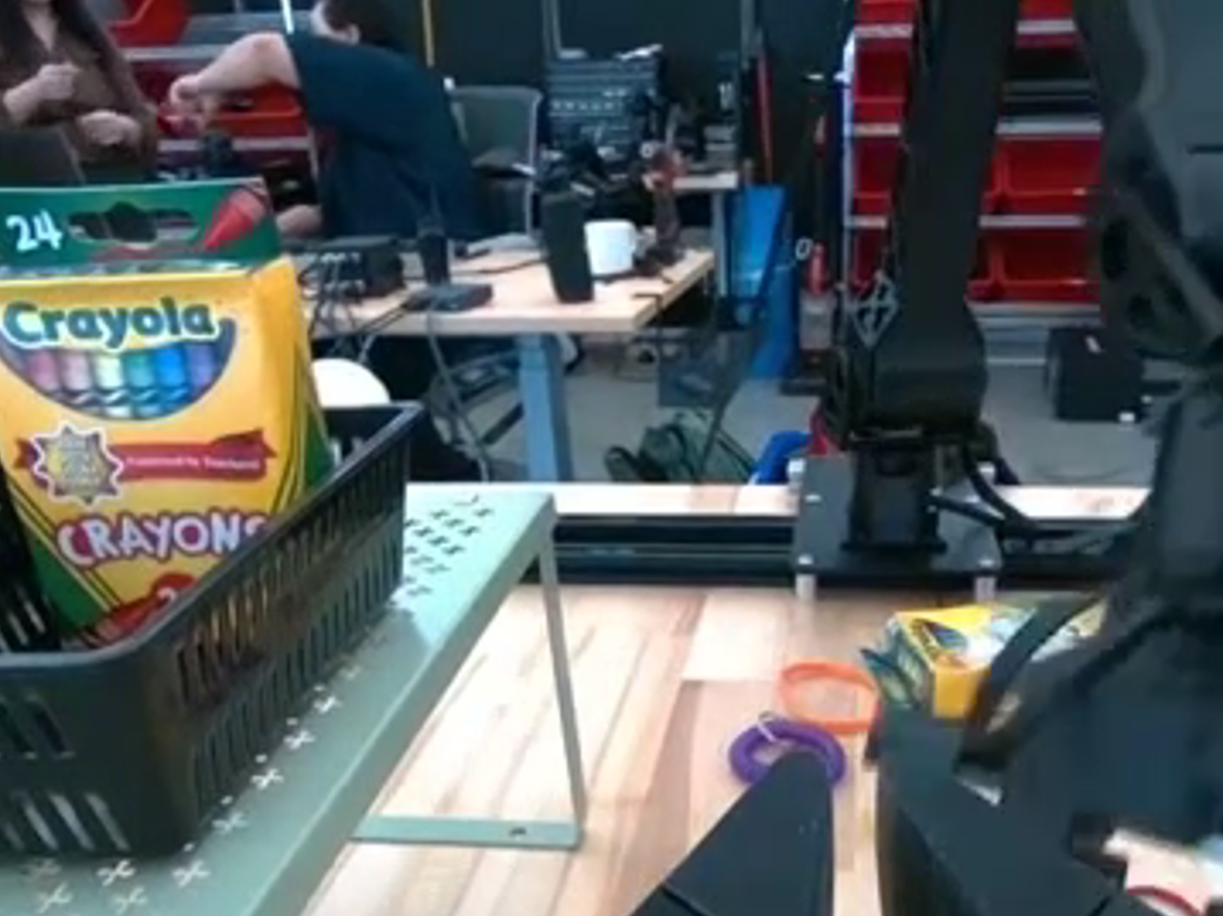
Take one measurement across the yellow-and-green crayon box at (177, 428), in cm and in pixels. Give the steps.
True size ~ 7.5 cm
Opposite edges: (4, 467), (311, 399)
Size in pixels = sqrt((311 - 4)**2 + (467 - 399)**2) = 314 px
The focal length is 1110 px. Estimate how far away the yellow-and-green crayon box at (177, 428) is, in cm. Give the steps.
Distance = focal length * true size / size in pixels = 1110 * 7.5 / 314 = 26.5 cm
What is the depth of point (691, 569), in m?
0.68
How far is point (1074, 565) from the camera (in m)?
0.66
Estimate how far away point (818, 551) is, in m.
0.67
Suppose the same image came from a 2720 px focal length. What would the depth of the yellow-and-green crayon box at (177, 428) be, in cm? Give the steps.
Distance = focal length * true size / size in pixels = 2720 * 7.5 / 314 = 65.0 cm
